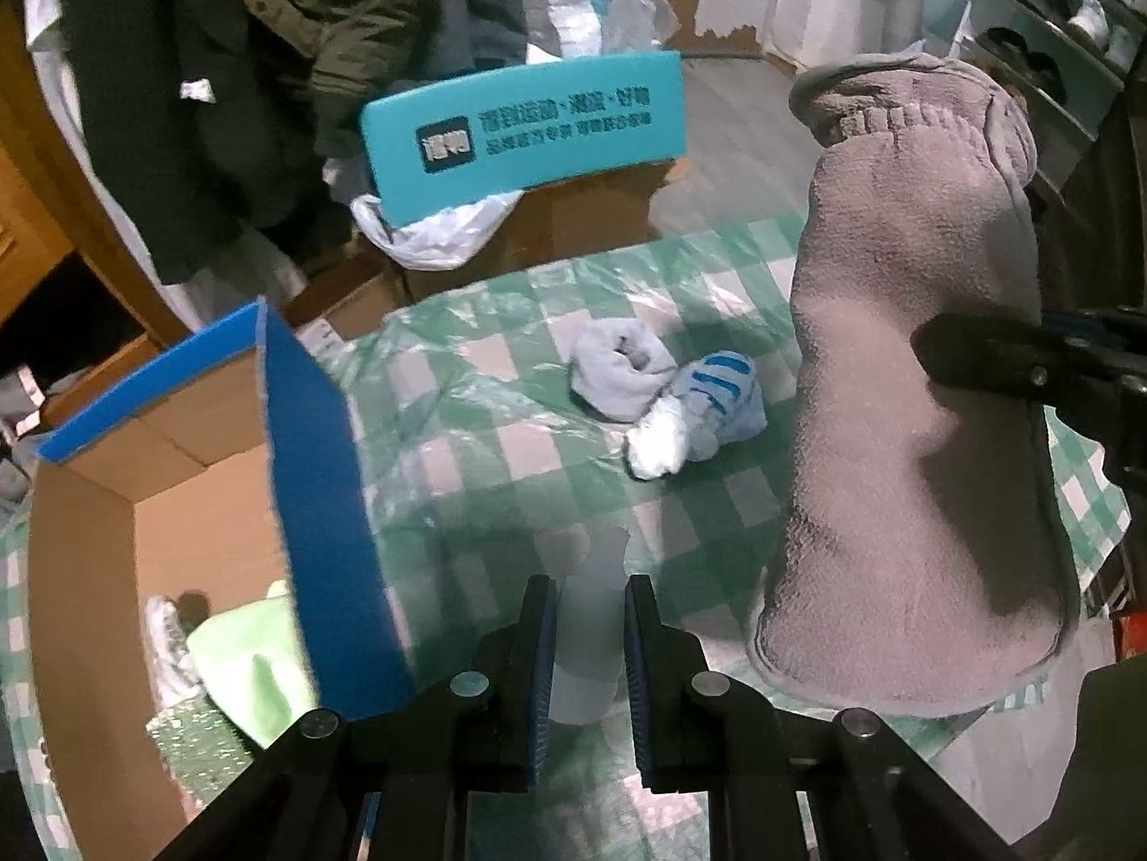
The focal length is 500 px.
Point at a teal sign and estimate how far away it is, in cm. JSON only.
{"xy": [523, 135], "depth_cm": 41.2}
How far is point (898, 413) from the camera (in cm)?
10.5
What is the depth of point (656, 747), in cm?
6.9
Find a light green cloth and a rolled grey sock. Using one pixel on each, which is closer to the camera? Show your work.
Light green cloth: pixel (249, 660), depth ≈ 18.7 cm
Rolled grey sock: pixel (620, 369), depth ≈ 26.4 cm
Comparison: 18.7 < 26.4
Closer to the camera: light green cloth
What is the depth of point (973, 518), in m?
0.096
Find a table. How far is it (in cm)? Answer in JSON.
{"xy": [507, 434], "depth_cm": 28.7}
